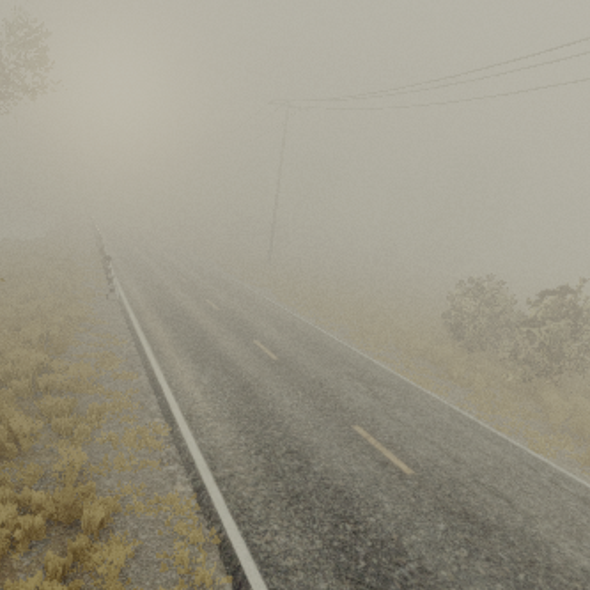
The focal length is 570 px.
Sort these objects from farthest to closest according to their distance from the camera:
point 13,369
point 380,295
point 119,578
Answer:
1. point 380,295
2. point 13,369
3. point 119,578

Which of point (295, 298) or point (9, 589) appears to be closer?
point (9, 589)

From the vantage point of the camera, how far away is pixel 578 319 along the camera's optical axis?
722 inches

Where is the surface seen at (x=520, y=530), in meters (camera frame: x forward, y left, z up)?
(8.57, -3.46, -3.66)

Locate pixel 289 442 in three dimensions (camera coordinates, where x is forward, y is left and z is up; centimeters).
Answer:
(1092, 12, -293)

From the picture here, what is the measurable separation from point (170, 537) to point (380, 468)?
4134 mm

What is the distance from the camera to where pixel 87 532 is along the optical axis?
7.48 metres

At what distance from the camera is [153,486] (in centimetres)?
905

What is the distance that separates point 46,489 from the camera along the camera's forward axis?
8.53 meters

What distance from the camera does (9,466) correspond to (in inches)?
356

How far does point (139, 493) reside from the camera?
8.68 meters

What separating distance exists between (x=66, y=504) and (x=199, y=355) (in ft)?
29.2

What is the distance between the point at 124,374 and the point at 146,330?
4.83 meters

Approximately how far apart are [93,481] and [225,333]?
10.6 m

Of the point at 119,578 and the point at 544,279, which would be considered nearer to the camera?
the point at 119,578

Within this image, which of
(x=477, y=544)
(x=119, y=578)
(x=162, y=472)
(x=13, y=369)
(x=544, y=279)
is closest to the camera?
(x=119, y=578)

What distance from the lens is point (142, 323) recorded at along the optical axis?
65.6ft

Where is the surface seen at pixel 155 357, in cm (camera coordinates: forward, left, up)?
(1599, 403, -184)

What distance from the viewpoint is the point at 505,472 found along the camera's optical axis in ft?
35.5

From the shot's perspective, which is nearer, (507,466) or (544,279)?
(507,466)

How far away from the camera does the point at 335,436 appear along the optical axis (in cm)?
1143
